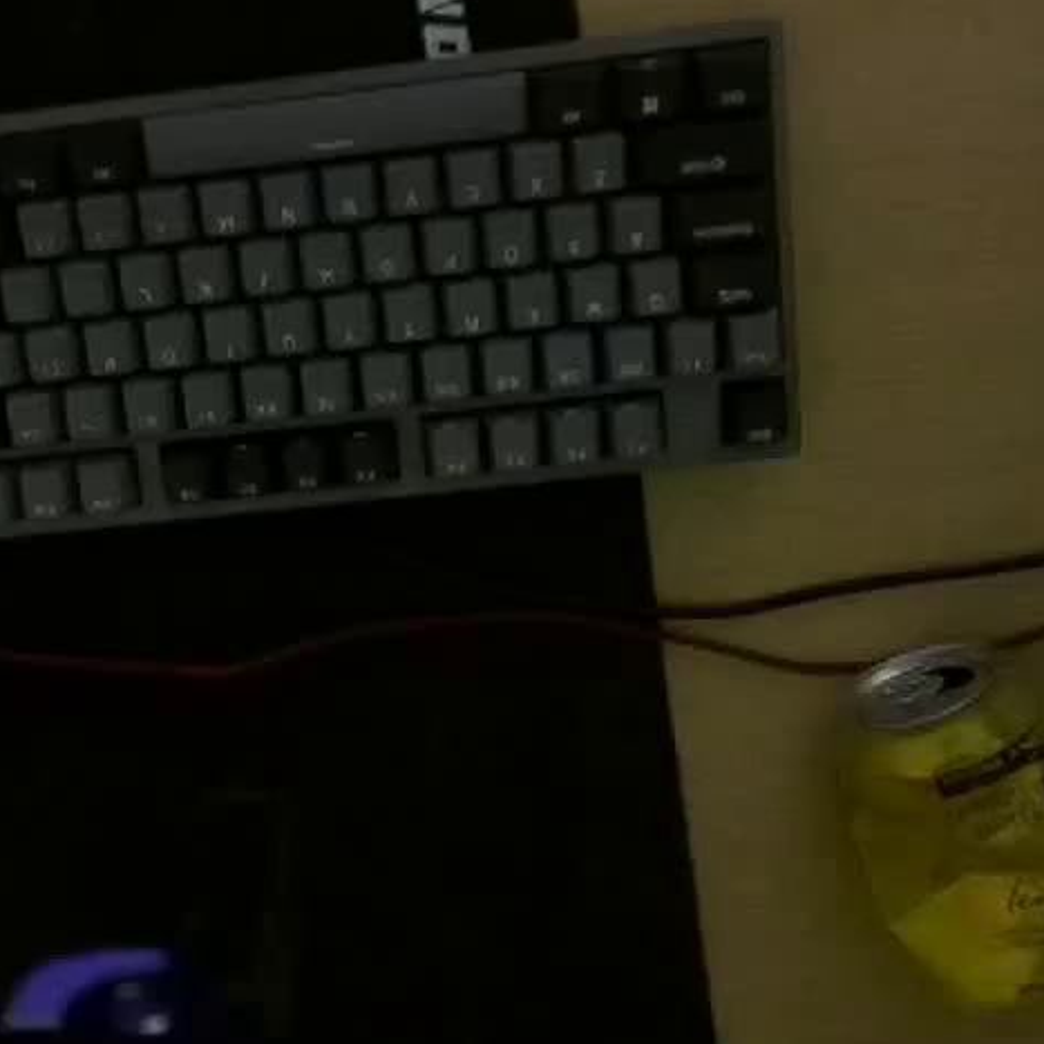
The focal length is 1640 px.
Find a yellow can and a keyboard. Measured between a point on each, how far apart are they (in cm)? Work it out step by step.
Yellow can: pixel (969, 852), depth ≈ 54.8 cm
Keyboard: pixel (264, 307), depth ≈ 53.1 cm
Offset across the image ≈ 29.4 cm
Depth offset = 54.8 - 53.1 = 1.7 cm
Total distance = sqrt(offset across the image^2 + depth offset^2) = sqrt(29.4^2 + 1.7^2) = 29.4 cm
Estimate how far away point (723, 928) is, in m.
0.622
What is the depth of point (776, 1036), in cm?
63.9
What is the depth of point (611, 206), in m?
0.514
